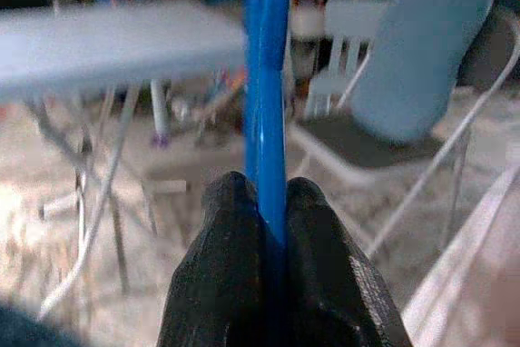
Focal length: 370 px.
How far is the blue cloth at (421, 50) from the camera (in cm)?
89.3
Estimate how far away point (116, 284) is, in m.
1.036
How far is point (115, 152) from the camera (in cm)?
85.5
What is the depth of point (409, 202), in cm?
85.6
